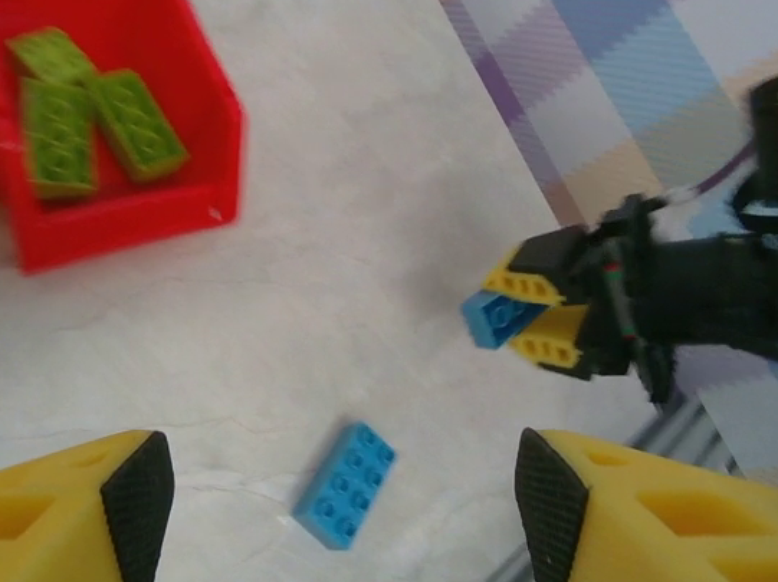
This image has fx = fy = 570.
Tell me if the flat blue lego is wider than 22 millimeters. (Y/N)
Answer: Y
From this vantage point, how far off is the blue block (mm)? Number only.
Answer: 363
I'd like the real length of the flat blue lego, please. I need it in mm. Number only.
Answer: 66
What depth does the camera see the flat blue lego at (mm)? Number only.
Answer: 311
